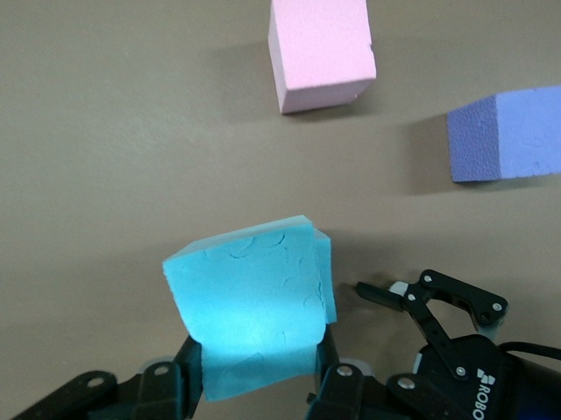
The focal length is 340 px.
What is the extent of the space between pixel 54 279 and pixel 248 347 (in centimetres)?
21.6

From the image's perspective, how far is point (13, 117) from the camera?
261 mm

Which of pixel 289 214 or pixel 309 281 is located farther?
pixel 289 214

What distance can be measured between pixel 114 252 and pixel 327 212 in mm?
177

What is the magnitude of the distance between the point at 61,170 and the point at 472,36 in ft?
1.159

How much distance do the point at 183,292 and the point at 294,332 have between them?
48 millimetres

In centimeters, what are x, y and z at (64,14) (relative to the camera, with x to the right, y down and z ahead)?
(-16.8, -15.3, 25.8)

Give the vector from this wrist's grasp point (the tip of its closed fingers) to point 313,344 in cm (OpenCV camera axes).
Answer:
(2.3, -0.9, -2.6)

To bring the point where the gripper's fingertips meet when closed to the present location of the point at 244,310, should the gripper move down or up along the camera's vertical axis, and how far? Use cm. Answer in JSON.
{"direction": "up", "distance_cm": 2.3}

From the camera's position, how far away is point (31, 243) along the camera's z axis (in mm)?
269

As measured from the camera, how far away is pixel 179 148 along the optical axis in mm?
272

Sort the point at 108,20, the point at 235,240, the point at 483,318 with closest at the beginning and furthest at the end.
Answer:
the point at 235,240, the point at 483,318, the point at 108,20

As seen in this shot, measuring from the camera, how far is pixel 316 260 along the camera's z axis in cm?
13.5

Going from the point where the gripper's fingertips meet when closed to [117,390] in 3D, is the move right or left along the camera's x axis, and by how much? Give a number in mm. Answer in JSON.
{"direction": "left", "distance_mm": 44}

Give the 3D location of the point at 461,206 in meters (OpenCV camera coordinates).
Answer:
(0.154, -0.006, 0.292)

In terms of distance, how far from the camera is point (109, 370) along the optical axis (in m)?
0.280

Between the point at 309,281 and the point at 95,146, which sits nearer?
the point at 309,281

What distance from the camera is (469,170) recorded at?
26.4cm

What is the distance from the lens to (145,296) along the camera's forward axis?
27.8 centimetres

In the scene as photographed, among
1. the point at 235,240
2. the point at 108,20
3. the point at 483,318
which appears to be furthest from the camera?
the point at 108,20

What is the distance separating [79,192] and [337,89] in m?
0.214

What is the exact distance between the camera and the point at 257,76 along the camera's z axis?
0.892ft

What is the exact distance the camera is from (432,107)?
28.4cm

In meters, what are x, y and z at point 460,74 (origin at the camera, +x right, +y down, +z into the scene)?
(0.149, -0.117, 0.283)

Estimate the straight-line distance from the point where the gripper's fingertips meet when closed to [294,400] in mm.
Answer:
165

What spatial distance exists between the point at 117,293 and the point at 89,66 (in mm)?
181
